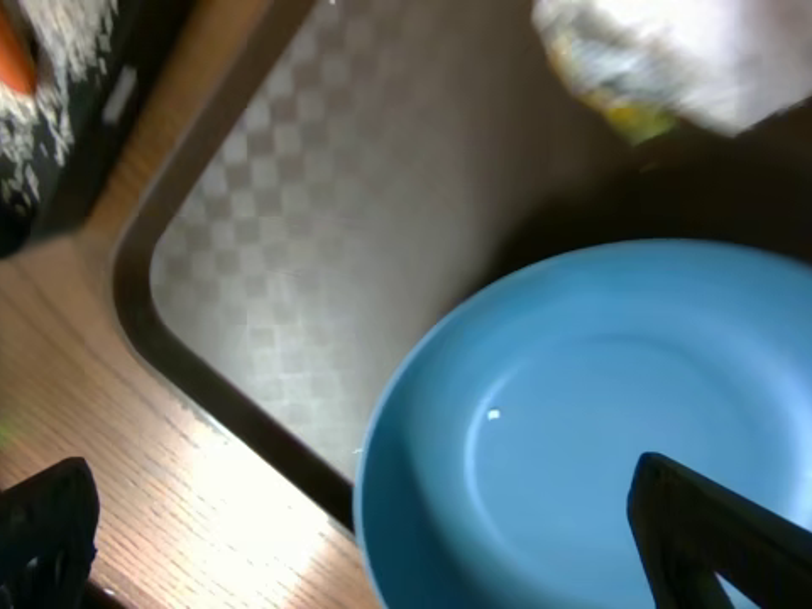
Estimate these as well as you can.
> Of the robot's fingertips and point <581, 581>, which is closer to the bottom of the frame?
Point <581, 581>.
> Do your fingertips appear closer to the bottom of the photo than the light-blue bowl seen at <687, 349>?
Yes.
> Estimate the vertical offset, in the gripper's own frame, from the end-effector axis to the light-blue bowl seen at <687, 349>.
Down by 1.5 inches.
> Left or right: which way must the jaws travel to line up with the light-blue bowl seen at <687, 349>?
Right.
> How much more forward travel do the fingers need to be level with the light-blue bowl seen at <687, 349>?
Roughly 4.8 inches.
